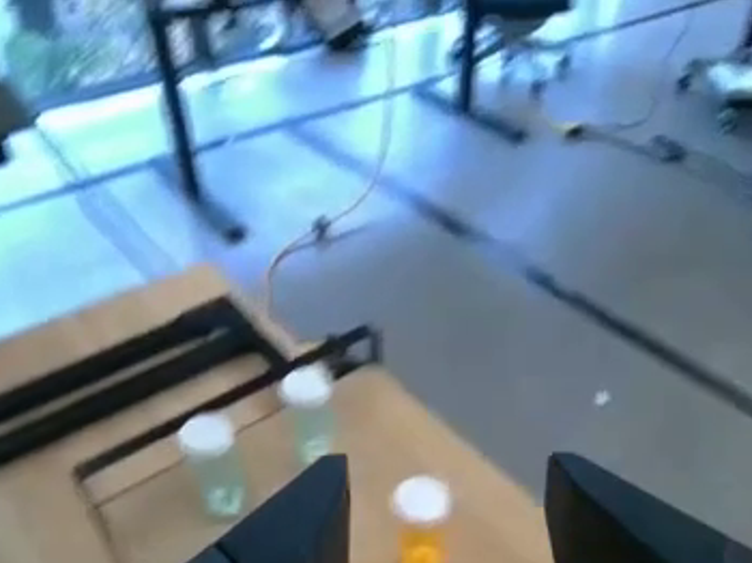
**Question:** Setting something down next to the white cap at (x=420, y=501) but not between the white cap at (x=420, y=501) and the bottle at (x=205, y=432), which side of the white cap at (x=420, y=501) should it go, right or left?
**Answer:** right

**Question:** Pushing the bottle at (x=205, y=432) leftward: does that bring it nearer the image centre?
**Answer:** no

